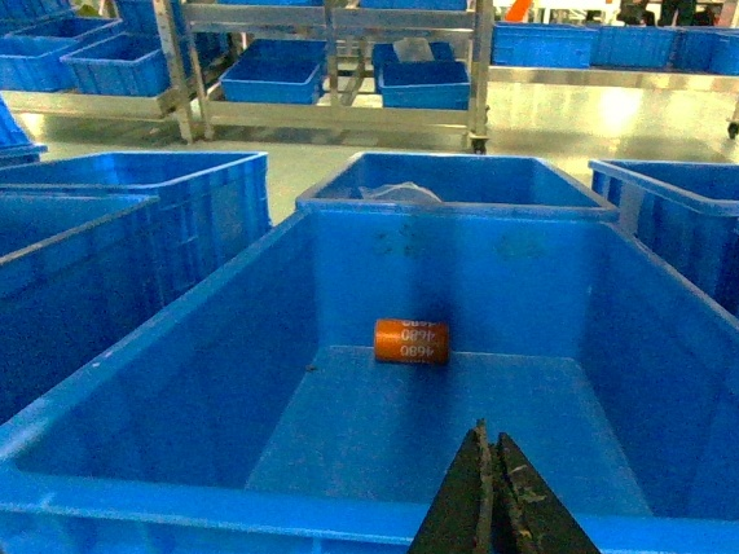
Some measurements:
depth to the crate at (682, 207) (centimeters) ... 62
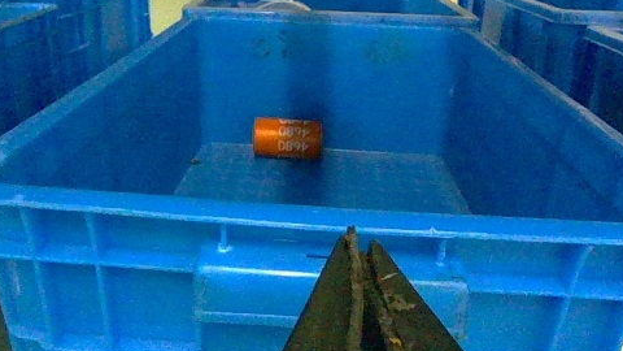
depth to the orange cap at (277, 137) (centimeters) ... 60
